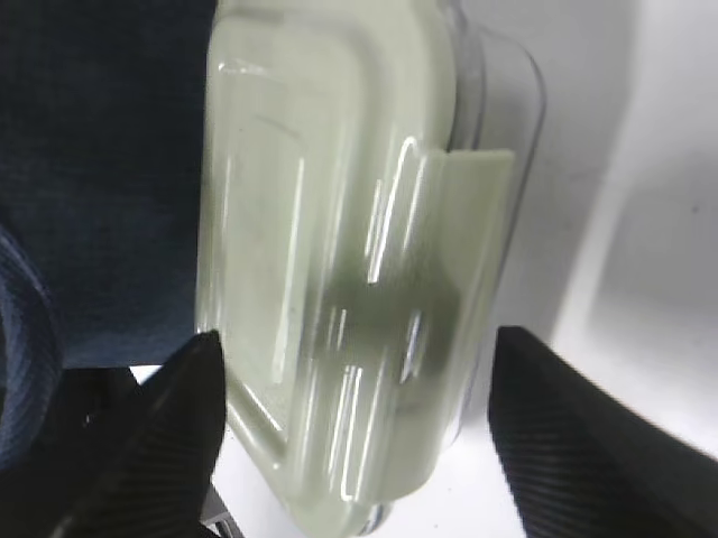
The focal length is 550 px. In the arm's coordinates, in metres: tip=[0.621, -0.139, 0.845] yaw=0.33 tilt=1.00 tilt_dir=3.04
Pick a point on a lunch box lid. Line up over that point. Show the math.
Lunch box lid: at (338, 281)
Going straight down, the gripper lands at: (379, 359)
Gap right in the image ≈ -0.009 m
Gap up in the image ≈ 0.018 m
Image right, in the arm's axes = (cos(yaw), sin(yaw)) = (cos(0.33), sin(0.33)) = (0.946, 0.324)
Image up, in the arm's axes = (-sin(yaw), cos(yaw)) = (-0.324, 0.946)
Move = gap right × image right + gap up × image up = -0.009 × (0.946, 0.324) + 0.018 × (-0.324, 0.946) = (-0.014, 0.014) m
Target = tip + move = (0.621, -0.139) + (-0.014, 0.014) = (0.607, -0.125) m
Length of the move = √((-0.014)² + 0.014²) = 0.01980 m
Lined up before the move (within 0.02 m)? 0.01980 < 0.02, so yes
